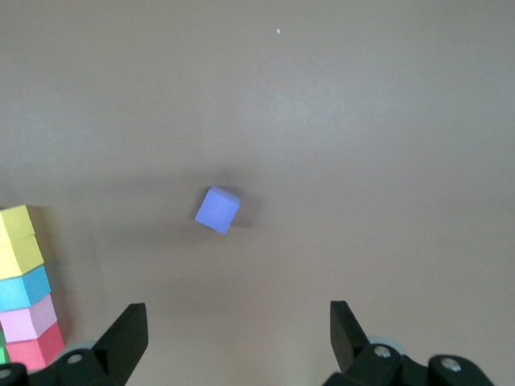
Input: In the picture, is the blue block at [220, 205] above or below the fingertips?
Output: above
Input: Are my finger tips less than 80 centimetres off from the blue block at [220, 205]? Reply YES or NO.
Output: YES
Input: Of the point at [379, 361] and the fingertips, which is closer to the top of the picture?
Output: the fingertips
